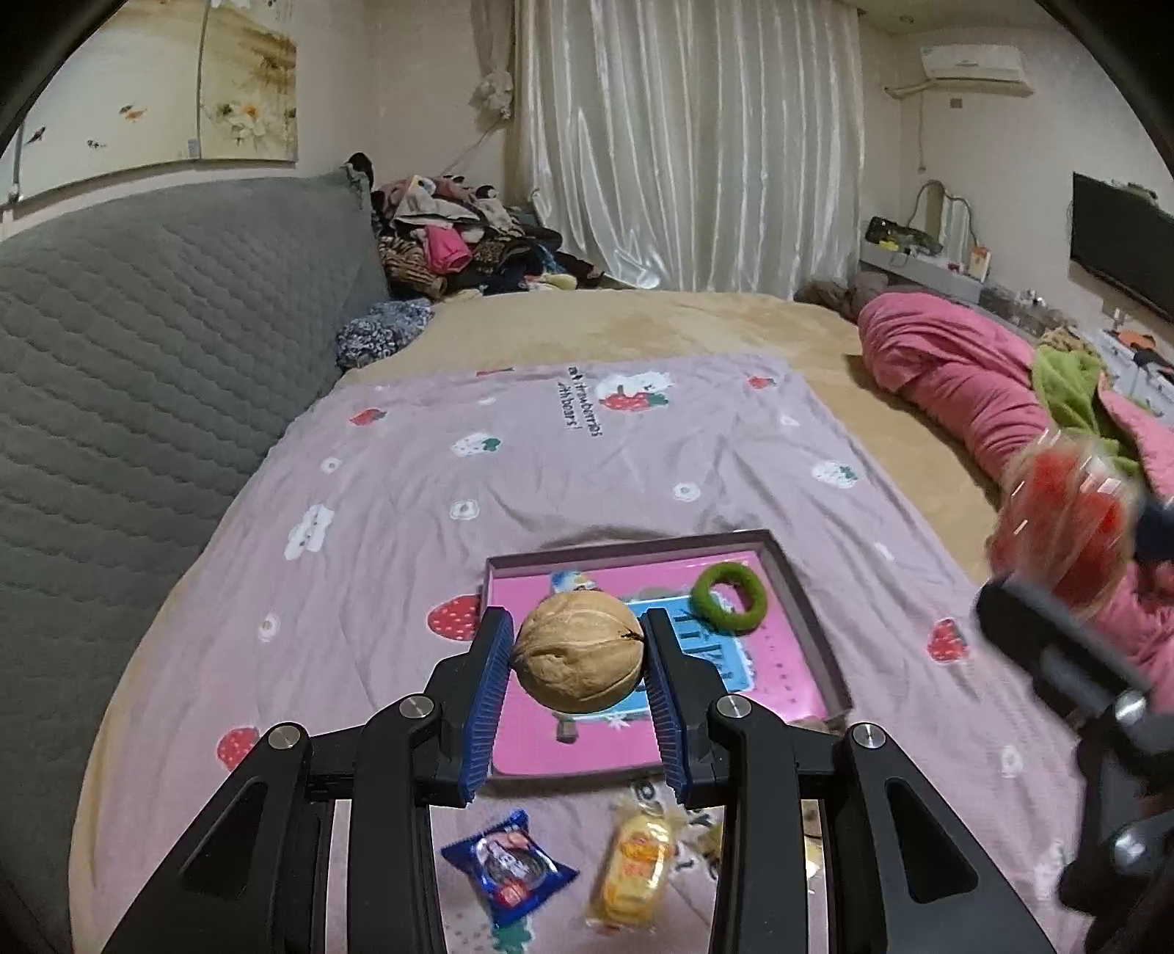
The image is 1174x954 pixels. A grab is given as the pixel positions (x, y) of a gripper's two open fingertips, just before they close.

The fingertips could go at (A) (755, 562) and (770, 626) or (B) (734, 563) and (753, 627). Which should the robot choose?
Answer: B

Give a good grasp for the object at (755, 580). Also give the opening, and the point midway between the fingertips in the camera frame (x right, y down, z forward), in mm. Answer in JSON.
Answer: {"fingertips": [[690, 580], [773, 608]], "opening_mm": 90, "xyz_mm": [150, 91, 425]}

